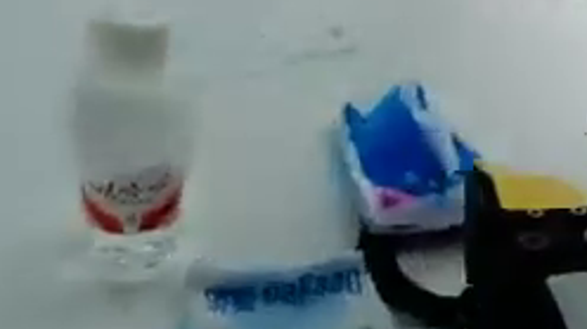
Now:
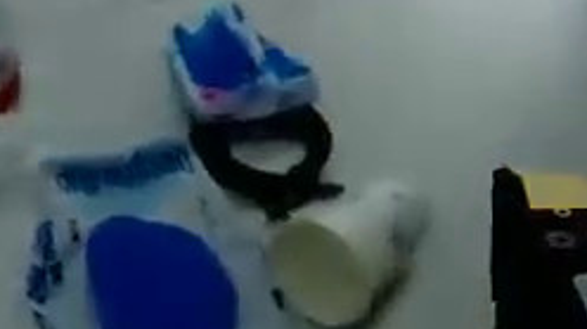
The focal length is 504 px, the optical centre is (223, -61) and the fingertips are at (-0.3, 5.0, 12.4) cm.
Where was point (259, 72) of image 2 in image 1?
[449, 181]
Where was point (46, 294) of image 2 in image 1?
out of view
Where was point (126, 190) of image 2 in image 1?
[283, 312]
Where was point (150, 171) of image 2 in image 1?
[313, 290]
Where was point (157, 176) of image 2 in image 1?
[319, 296]
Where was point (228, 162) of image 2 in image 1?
[396, 277]
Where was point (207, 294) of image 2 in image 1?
out of view
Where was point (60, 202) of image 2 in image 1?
[206, 322]
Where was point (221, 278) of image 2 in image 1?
out of view
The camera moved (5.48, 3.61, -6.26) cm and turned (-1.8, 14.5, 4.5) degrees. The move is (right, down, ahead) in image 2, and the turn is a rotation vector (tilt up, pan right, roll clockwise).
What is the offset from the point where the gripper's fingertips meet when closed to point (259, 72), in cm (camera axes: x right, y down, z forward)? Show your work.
Same point in image 1: (449, 181)
Lens distortion: too large to triangulate
Depth ≈ 37.8 cm
Right of the camera ≈ 2.8 cm
Down from the camera ≈ 10.2 cm
From the fingertips = (right, down, depth) - fingertips = (2.8, 10.2, 37.8) - (-0.3, 5.0, 12.4) = (3.1, 5.2, 25.4) cm
Between the fingers? no
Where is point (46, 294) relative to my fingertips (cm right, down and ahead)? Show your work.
Same point in image 1: out of view, so can't triangulate
Depth ≈ 21.3 cm
Right of the camera ≈ -9.7 cm
Down from the camera ≈ 19.5 cm
From the fingertips = (right, down, depth) - fingertips = (-9.7, 19.5, 21.3) - (-0.3, 5.0, 12.4) = (-9.4, 14.5, 8.9) cm
Between the fingers? no
